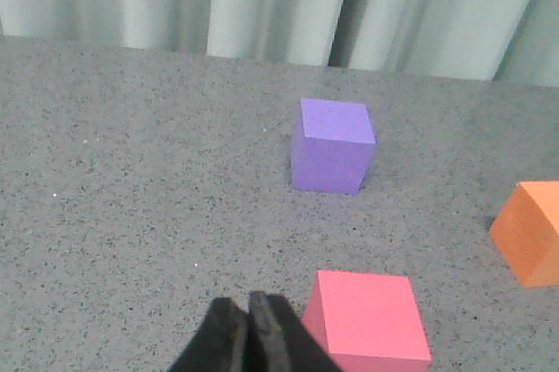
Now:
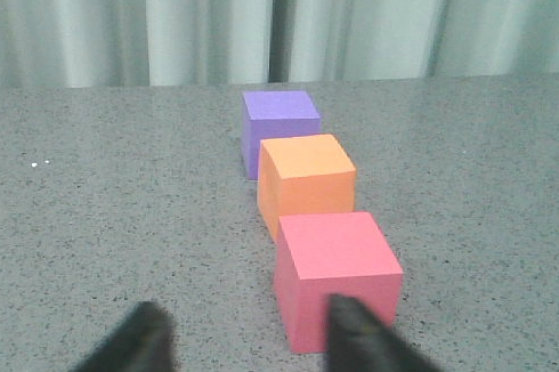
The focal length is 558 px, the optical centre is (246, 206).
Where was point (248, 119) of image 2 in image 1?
[302, 132]
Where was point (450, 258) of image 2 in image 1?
[479, 314]
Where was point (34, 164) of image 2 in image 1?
[85, 141]
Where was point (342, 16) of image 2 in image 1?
[418, 4]
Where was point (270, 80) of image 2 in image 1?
[330, 63]
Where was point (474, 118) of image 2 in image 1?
[535, 142]
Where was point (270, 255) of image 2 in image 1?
[303, 284]
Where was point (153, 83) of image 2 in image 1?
[210, 52]
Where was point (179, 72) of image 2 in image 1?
[238, 42]
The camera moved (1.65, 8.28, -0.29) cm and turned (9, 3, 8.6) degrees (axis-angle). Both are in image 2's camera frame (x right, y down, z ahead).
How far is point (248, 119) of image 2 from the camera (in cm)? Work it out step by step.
Match in image 1: (302, 132)
Lens distortion: small
Corrected for the turn = (302, 132) rotated by (-9, -3, -8.6) degrees = (267, 215)
Shift in y = 215 − 119 = 96 px
Pixels from centre = 215 − 206 = 9 px
Depth = (focal length × move down − pixels from centre × move ahead) / shift = (558 × 8.28 − 9 × (-0.29)) / 96 = (4620.24 − (-2.61)) / 96 = 4622.85 / 96 = 48.2 cm
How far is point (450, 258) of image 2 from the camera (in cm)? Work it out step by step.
Match in image 1: (479, 314)
Lens distortion: small
Corrected for the turn = (479, 314) rotated by (-9, -3, -8.6) degrees = (474, 370)
Shift in y = 370 − 258 = 112 px
Pixels from centre = 370 − 206 = 164 px
Depth = (focal length × move down − pixels from centre × move ahead) / shift = (558 × 8.28 − 164 × (-0.29)) / 112 = (4620.24 − (-47.56)) / 112 = 4667.8 / 112 = 41.7 cm
